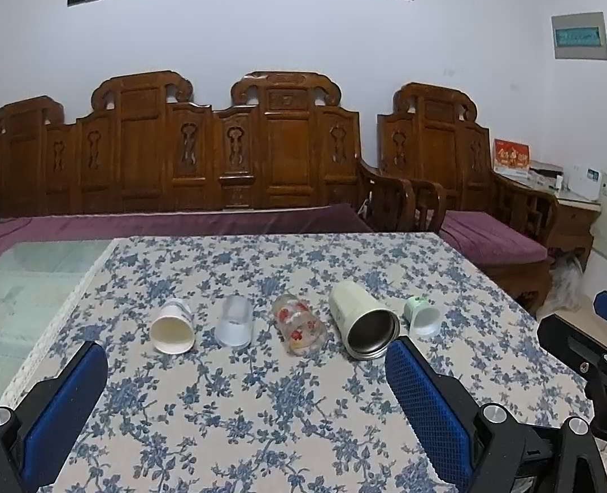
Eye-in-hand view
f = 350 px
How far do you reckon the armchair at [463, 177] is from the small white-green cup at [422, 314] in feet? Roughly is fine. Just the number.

5

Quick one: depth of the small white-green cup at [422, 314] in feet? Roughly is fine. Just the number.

2

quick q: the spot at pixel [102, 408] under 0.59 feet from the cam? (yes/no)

no

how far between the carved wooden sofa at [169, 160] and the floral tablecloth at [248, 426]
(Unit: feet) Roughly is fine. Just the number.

5

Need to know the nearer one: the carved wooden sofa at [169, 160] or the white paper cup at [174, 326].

white paper cup

